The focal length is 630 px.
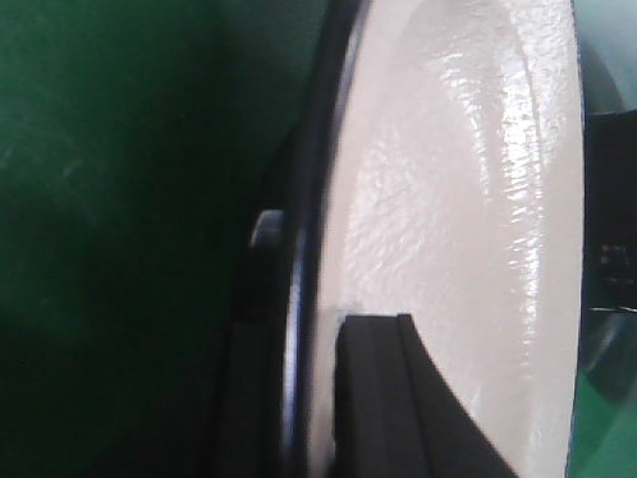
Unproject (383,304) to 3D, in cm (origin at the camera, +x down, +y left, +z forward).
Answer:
(1.6, -1.6, 15.9)

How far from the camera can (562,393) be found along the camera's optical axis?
233mm

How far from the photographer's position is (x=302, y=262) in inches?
3.36

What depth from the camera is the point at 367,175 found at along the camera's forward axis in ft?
0.49

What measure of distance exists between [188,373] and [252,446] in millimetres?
16

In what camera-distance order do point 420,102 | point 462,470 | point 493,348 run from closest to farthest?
point 462,470, point 420,102, point 493,348

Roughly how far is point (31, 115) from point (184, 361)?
0.229 ft

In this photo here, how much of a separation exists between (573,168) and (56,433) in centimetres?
18.5

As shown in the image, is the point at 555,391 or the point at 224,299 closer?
the point at 224,299

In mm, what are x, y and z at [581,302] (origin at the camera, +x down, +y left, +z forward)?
(24, -102, 249)

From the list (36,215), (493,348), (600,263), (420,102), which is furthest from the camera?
(600,263)

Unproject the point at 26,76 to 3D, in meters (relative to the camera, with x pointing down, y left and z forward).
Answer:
(-0.033, 0.059, 0.125)

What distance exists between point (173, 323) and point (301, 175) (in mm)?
86

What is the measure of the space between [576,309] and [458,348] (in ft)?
0.24

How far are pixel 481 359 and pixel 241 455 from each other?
0.468ft

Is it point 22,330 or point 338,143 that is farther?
point 22,330

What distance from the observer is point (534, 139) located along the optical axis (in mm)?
210

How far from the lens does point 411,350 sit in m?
0.09

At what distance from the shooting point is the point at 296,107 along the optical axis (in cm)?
18.6

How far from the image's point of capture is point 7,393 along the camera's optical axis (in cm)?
12.9

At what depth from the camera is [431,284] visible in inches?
7.04

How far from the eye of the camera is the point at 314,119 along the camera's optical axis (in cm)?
8.7

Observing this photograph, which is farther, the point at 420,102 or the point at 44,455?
the point at 420,102
